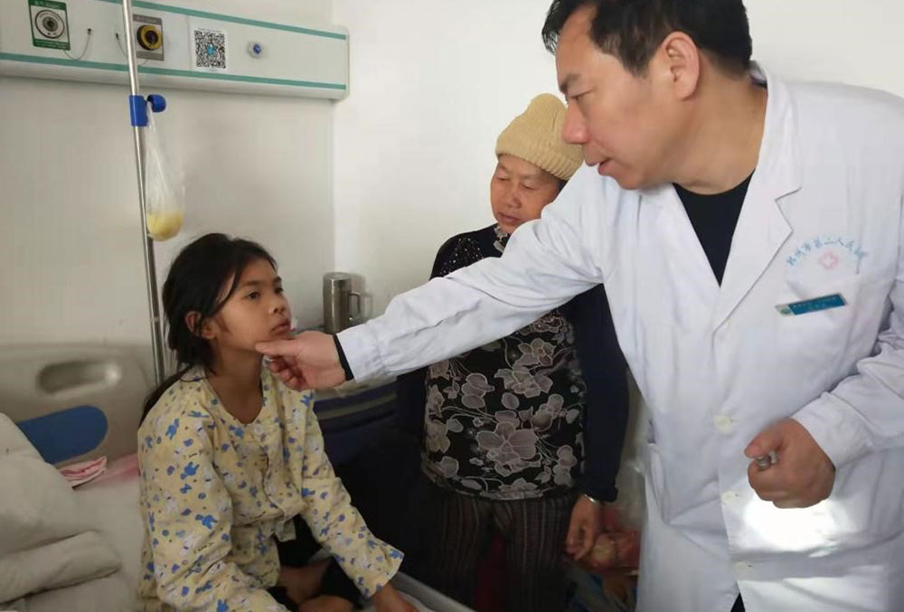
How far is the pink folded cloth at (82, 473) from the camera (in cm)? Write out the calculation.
Endpoints: (59, 471), (107, 459)
Real size ≈ 12.9 cm
Size in the image = √((107 − 59)² + (471 − 459)²) = 49 px
Focal length ≈ 740 px
Depth = focal length × real size ÷ size in the image = 740 × 12.9 ÷ 49 = 194.8 cm
